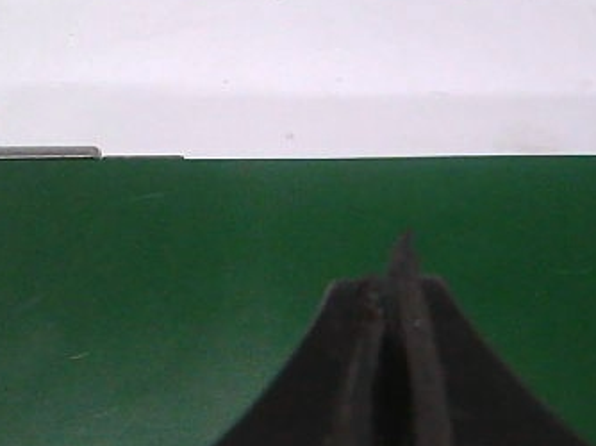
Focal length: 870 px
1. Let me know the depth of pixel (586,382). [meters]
Approximately 0.322m
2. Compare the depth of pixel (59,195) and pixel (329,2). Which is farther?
Pixel (329,2)
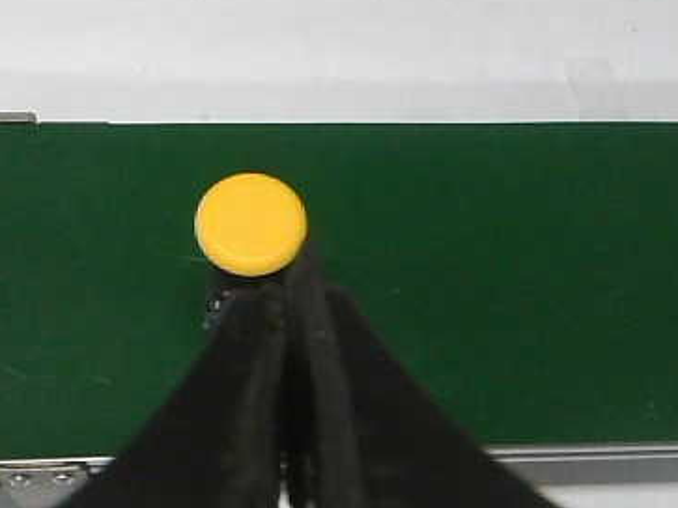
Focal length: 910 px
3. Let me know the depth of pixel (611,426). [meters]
Approximately 0.369m
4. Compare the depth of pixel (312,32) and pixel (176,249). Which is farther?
Pixel (312,32)
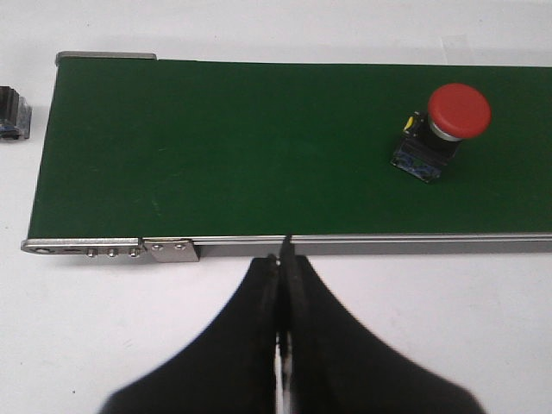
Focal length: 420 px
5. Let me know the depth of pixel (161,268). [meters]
Approximately 0.354m
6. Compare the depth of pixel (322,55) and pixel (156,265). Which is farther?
Pixel (322,55)
